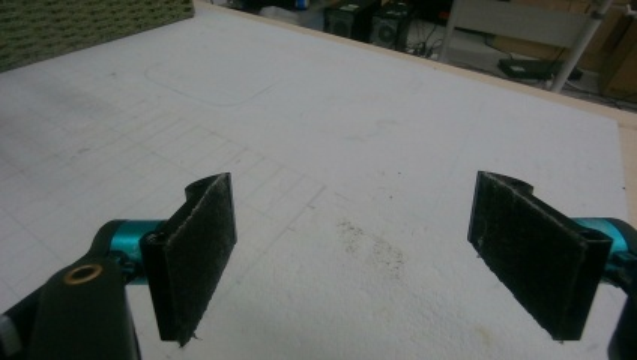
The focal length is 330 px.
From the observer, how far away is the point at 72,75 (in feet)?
1.183

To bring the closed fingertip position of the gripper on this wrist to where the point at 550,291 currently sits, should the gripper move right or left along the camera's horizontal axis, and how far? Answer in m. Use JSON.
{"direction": "right", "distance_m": 0.042}

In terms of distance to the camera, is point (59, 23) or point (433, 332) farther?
point (59, 23)

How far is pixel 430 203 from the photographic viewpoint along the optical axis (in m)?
0.237

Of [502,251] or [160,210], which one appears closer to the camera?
[502,251]

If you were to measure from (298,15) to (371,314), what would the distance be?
288.5 cm

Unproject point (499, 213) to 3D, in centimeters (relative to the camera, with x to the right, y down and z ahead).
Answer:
(4.9, 0.9, 8.8)

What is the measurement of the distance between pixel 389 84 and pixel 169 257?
1.161 feet

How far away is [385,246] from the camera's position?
20.7cm

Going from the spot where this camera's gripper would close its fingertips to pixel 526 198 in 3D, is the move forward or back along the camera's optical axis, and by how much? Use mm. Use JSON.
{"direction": "back", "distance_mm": 33}

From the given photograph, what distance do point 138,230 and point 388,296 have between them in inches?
5.67

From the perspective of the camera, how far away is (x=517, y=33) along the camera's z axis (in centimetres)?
159.2

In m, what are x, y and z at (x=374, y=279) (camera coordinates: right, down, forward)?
(0.033, 0.058, 0.189)

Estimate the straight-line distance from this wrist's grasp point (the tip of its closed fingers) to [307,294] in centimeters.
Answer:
9.0

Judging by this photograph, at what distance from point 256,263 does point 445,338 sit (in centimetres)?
11.0

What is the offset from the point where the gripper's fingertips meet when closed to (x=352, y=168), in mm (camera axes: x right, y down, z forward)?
(19, -15, 149)

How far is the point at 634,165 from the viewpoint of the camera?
281 millimetres

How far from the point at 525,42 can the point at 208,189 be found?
2.634 metres

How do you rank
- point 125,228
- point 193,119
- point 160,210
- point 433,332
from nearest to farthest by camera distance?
point 125,228, point 433,332, point 160,210, point 193,119

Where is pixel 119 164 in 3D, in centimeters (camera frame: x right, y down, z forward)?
(-15.5, -1.2, 25.4)

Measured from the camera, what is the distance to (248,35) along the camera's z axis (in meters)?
0.474

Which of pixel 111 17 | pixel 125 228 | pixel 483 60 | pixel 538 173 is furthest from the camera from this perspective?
pixel 483 60

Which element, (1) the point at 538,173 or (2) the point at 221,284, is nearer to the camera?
(2) the point at 221,284

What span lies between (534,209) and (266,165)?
0.206 metres

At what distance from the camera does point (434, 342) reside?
164 millimetres

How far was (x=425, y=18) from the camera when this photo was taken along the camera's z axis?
100.39 inches

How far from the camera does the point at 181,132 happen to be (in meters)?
0.289
